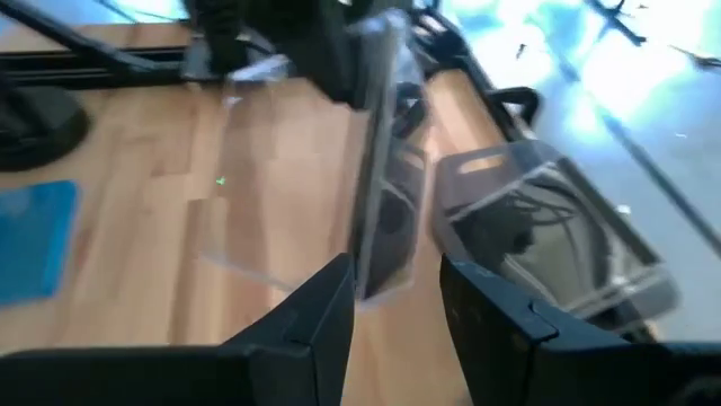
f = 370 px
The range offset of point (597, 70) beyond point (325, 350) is 2220 mm.
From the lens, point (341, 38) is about 161 mm away.
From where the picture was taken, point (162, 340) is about 321 mm away.
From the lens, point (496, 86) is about 540 mm away.
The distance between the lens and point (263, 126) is 489 mm.
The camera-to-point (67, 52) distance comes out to 550 mm.
